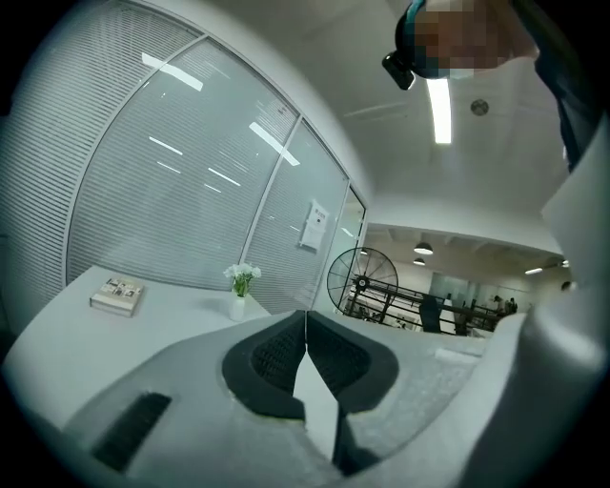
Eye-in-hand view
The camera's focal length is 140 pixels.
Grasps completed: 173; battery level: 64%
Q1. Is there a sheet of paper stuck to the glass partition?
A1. Yes

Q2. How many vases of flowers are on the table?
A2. One

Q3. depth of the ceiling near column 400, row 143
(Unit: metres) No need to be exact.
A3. 2.0

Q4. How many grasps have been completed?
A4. 173 grasps have been completed.

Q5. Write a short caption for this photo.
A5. Gripper facing a white table in an office

